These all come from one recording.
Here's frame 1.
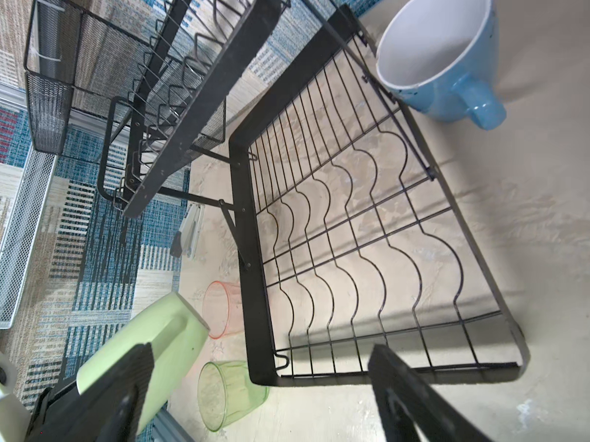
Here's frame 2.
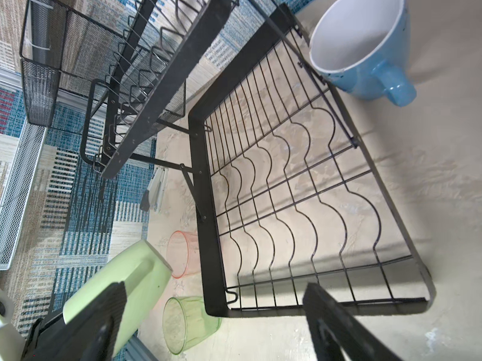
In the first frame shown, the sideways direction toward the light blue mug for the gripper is right.
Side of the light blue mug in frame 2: right.
